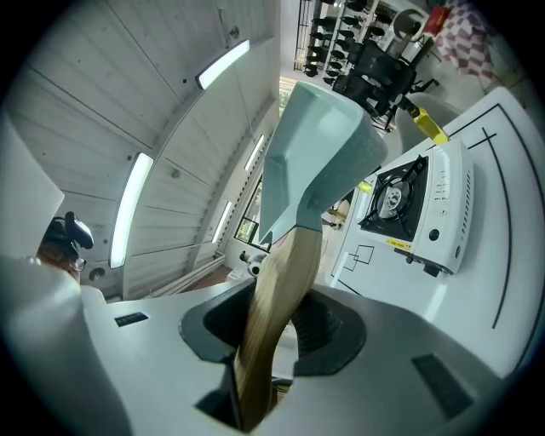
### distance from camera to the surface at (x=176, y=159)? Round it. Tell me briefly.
I'd say 5 feet.

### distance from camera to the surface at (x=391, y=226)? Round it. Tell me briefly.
I'd say 1 foot.

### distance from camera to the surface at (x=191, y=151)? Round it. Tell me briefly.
I'd say 6 feet.

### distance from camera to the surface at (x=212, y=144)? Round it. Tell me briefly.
I'd say 7 feet.

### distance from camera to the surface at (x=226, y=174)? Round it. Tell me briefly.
I'd say 10 feet.

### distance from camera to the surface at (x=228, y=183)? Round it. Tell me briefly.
I'd say 10 feet.

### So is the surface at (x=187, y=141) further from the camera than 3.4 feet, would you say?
Yes

